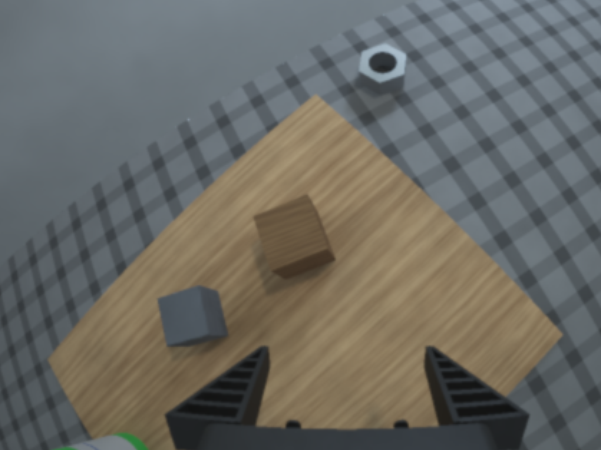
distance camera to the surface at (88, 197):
386 mm
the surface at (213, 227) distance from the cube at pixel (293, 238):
93 mm
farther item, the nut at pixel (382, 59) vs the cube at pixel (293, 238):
the nut
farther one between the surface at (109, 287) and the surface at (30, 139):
the surface at (30, 139)
